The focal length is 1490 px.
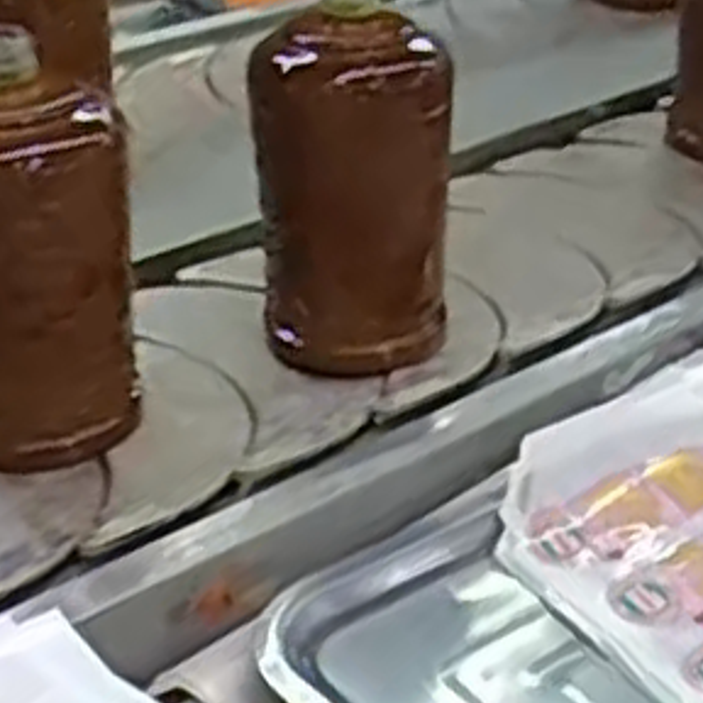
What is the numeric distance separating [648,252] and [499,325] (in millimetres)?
130

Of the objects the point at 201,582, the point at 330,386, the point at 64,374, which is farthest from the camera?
the point at 330,386

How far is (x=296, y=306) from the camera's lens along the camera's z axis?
0.732m

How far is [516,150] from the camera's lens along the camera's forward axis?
0.975m

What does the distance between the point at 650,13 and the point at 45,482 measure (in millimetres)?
733

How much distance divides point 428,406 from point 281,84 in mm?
164

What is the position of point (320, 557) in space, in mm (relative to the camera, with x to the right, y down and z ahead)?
(-13, 86, 623)

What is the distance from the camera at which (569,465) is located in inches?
26.31

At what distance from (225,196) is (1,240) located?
319 mm

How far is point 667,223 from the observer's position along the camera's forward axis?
90.1cm

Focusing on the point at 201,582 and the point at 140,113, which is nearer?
the point at 201,582

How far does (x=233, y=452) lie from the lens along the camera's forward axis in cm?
66.9

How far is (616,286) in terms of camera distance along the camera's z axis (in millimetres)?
805

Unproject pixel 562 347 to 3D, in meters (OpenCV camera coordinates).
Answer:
(0.106, -0.002, 0.749)

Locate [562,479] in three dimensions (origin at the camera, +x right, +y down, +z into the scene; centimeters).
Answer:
(9.4, 5.7, 66.1)

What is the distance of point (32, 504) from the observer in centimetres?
63.5

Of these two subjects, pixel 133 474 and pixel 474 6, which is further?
pixel 474 6

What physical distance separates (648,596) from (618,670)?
0.048 meters

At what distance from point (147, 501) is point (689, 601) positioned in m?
0.227

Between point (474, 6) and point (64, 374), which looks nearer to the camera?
point (64, 374)

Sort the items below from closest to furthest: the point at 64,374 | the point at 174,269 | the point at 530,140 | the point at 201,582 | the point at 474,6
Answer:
the point at 201,582, the point at 64,374, the point at 174,269, the point at 530,140, the point at 474,6

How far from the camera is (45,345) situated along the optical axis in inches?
25.04

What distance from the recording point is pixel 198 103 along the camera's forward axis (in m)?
1.056
